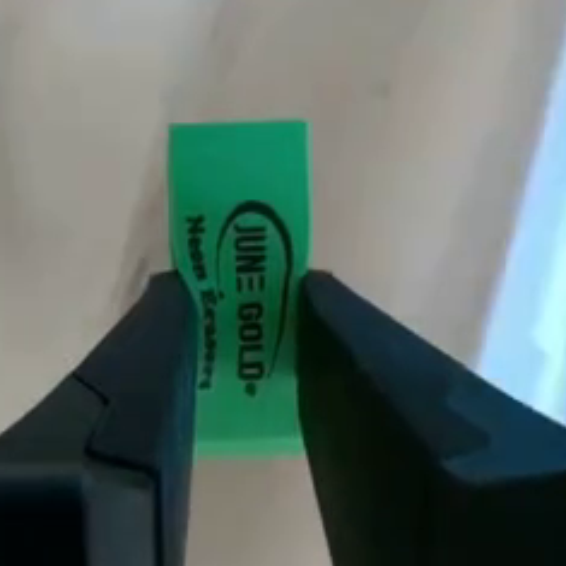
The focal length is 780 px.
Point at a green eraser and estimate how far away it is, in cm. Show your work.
Pixel: (237, 160)
Opposite edges: (239, 124), (239, 454)
Apparent size = 454 − 124 = 330 px
Real size ≈ 4.3 cm
Depth = focal length × real size / apparent size = 780 × 4.3 / 330 = 10.2 cm
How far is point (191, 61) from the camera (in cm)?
13.8
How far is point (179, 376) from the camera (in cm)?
7.6
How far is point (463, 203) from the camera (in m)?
0.14
